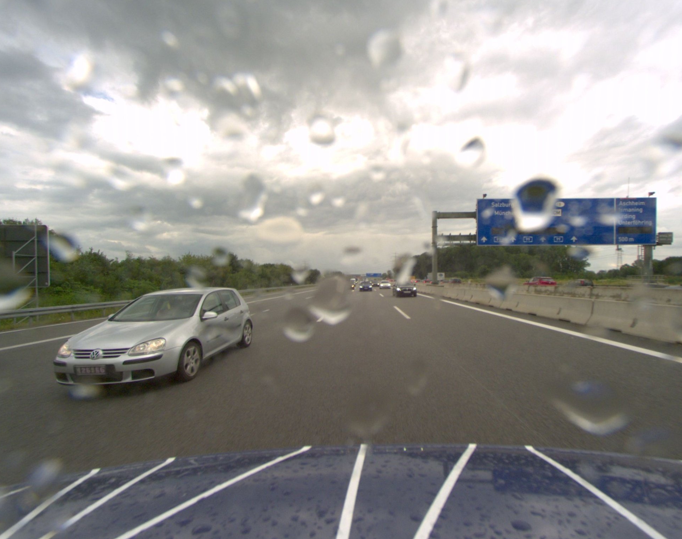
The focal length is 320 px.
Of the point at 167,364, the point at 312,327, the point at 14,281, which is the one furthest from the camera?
the point at 14,281

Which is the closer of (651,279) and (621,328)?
(621,328)

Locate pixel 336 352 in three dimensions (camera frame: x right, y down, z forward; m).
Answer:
(-0.08, 1.94, 7.46)

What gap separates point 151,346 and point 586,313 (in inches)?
429

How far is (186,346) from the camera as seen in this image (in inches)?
207

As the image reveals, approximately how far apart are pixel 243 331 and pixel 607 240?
45.1 meters

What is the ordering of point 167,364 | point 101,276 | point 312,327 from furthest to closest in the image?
1. point 101,276
2. point 312,327
3. point 167,364

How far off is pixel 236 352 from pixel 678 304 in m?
14.5

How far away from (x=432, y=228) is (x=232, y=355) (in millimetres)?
36434

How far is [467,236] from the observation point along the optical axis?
39318 mm

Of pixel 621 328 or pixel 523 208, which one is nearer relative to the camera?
pixel 621 328

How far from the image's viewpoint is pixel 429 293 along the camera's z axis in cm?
3204

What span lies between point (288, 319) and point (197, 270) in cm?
4781

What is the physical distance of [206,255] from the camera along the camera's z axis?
195ft

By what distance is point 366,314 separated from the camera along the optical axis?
15.2 meters

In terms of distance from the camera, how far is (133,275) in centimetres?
4118

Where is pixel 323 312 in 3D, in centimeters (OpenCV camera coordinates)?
(-86, 231, 1694)

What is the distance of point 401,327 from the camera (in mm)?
10715

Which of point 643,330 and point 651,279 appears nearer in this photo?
point 643,330

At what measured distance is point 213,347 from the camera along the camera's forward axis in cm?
612

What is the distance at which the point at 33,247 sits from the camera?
16.8 m

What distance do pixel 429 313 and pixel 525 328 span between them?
5.41 metres

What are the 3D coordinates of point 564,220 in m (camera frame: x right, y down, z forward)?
(26.91, -5.80, 36.95)
